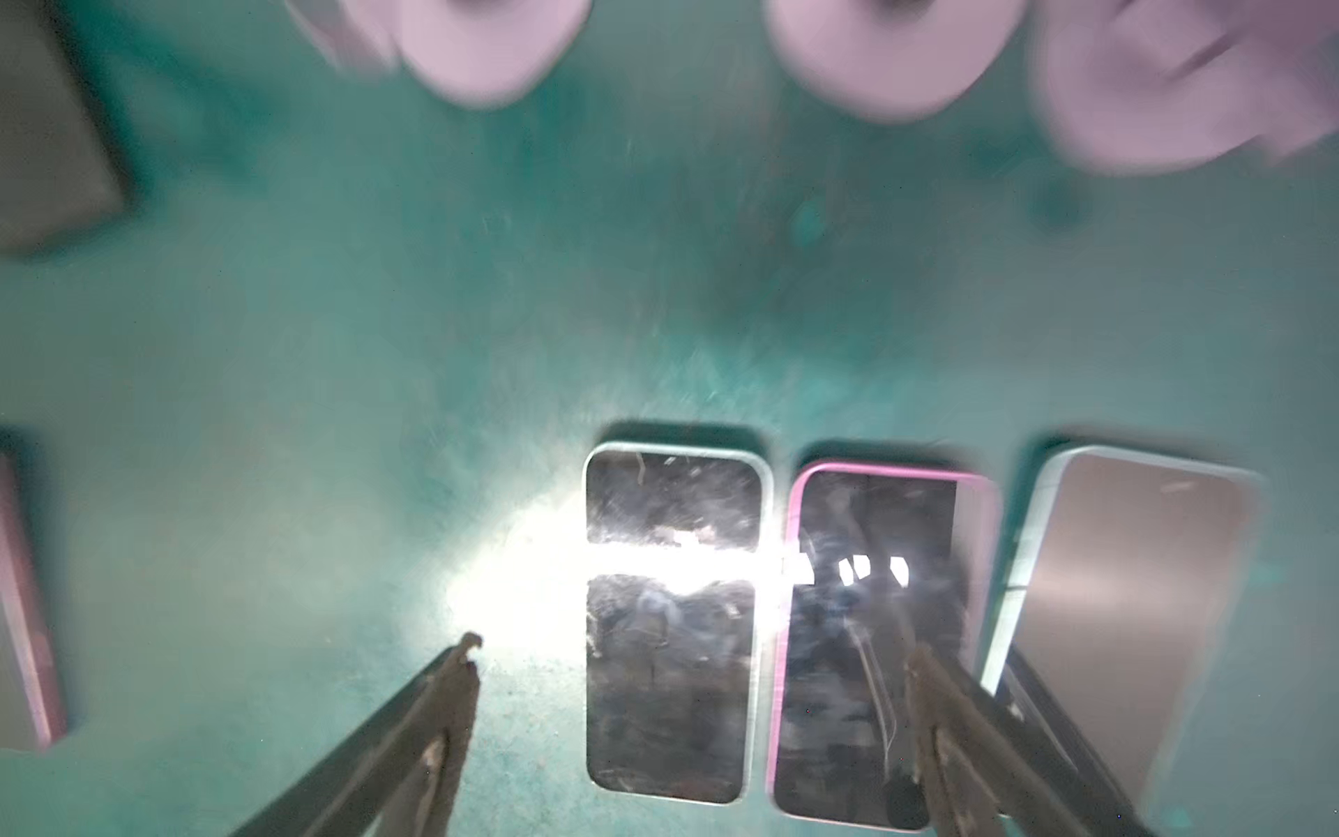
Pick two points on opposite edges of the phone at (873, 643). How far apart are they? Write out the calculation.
Real span: about 7.4 cm
Endpoints: (781, 632), (975, 657)
Span in the image = sqrt((975 - 781)^2 + (657 - 632)^2) = 196 px
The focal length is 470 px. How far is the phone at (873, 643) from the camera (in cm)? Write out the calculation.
Depth = focal length * real span / span in the image = 470 * 7.4 / 196 = 17.7 cm
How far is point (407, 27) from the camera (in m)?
0.167
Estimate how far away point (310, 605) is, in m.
0.208
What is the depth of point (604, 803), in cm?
21.3
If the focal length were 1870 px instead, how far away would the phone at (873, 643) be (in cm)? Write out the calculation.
Depth = focal length * real span / span in the image = 1870 * 7.4 / 196 = 70.6 cm
